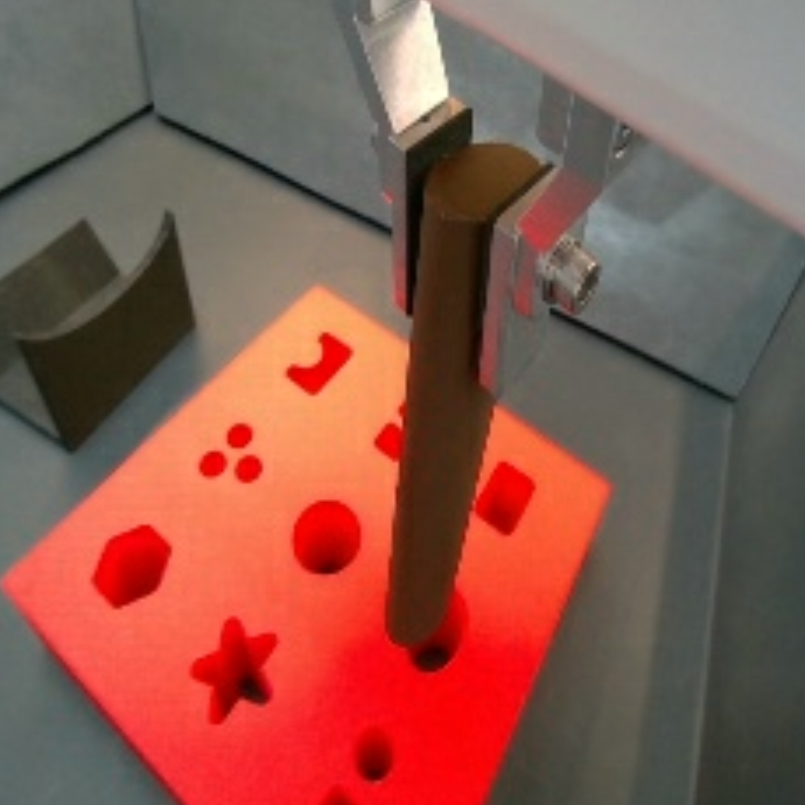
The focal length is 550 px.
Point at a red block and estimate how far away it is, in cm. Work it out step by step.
Pixel: (243, 652)
Edge pixels: (176, 418), (500, 758)
Apparent size = √((500 − 176)² + (758 − 418)²) = 470 px
Physical size ≈ 22.4 cm
Distance from the camera = focal length × physical size / apparent size = 550 × 22.4 / 470 = 26.2 cm
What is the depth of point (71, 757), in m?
0.267
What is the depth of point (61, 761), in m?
0.265
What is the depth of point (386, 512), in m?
0.300
